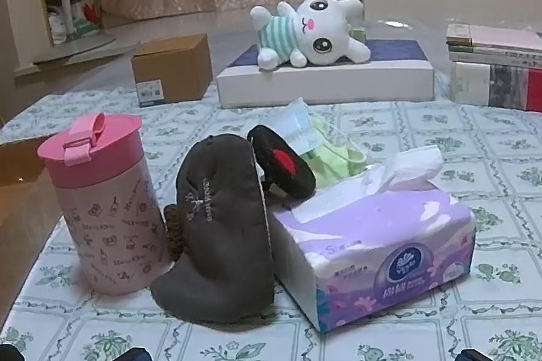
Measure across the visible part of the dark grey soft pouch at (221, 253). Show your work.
True span ≈ 13.8 cm
Edges: (204, 323), (249, 142)
Apparent span = √((249 − 204)² + (323 − 142)²) = 187 px
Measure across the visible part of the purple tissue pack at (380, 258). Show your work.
True span ≈ 10.4 cm
Edges: (347, 179), (399, 303)
Apparent span = √((399 − 347)² + (303 − 179)²) = 134 px
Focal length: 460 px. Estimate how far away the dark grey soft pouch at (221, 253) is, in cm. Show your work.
Distance from the camera = focal length × true span ÷ apparent span = 460 × 13.8 ÷ 187 = 33.9 cm
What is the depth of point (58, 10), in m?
1.788
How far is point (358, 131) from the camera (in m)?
0.627
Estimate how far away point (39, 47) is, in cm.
175.9
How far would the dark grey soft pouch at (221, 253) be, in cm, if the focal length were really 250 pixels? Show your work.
Distance from the camera = focal length × true span ÷ apparent span = 250 × 13.8 ÷ 187 = 18.4 cm
